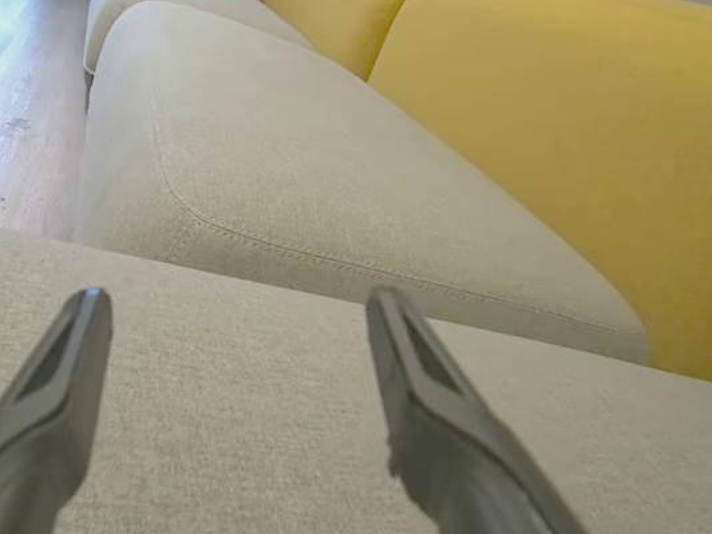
Input: Find the depth of the point at [224, 51]. I need it in millimeters.
Output: approximately 1000 mm
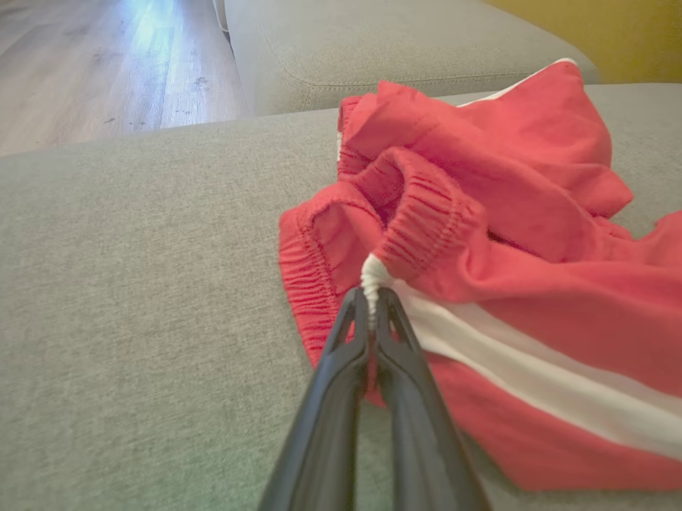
Input: Find the depth of the point at [135, 96]. I need it in millimeters.
Output: approximately 1228 mm
